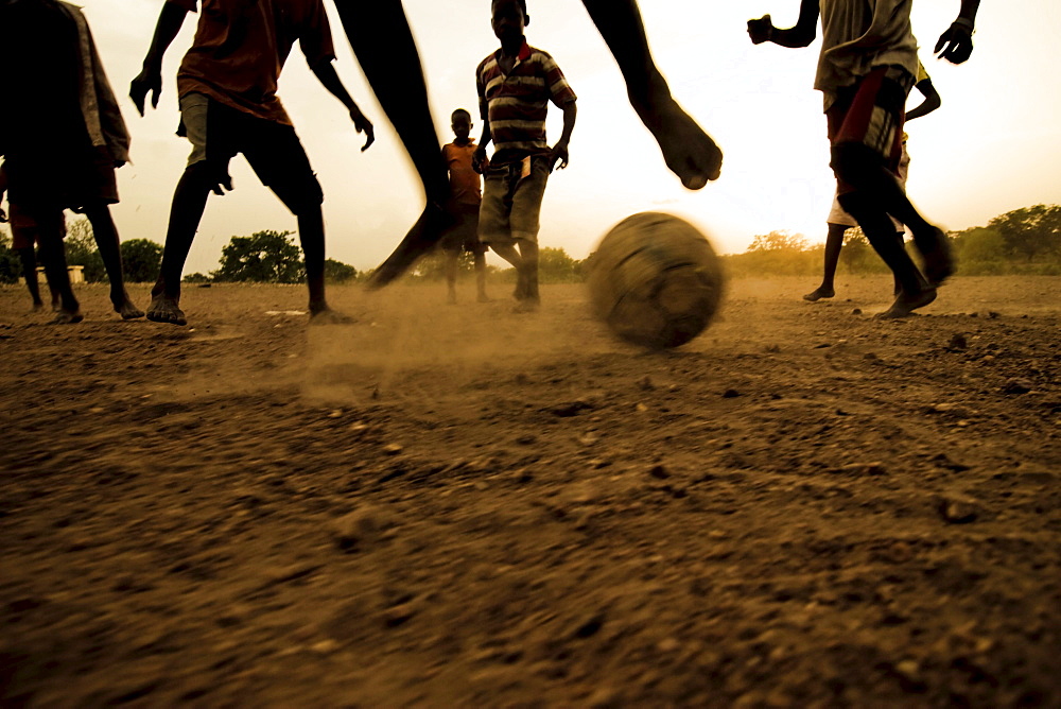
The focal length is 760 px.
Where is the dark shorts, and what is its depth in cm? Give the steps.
Position in the image: (254, 144)
Edge pixels: (180, 106), (323, 193)
Apparent span = sqrt((323 - 180)^2 + (193 - 106)^2) = 167 px
Actual span: about 42.8 cm
Distance from the camera = focal length * actual span / apparent span = 760 * 42.8 / 167 = 194.8 cm
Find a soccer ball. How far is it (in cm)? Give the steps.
Position in the image: (655, 280)
Edge pixels: (619, 223), (692, 338)
Apparent span = sqrt((692 - 619)^2 + (338 - 223)^2) = 136 px
Actual span: about 23.4 cm
Distance from the camera = focal length * actual span / apparent span = 760 * 23.4 / 136 = 130.8 cm
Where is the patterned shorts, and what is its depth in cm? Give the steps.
Position in the image: (872, 115)
Edge pixels: (841, 193), (891, 66)
Apparent span = sqrt((891 - 841)^2 + (193 - 66)^2) = 136 px
Actual span: about 32.7 cm
Distance from the camera = focal length * actual span / apparent span = 760 * 32.7 / 136 = 182.7 cm
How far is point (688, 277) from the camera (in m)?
1.27
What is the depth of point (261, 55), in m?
1.90
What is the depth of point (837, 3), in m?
1.92
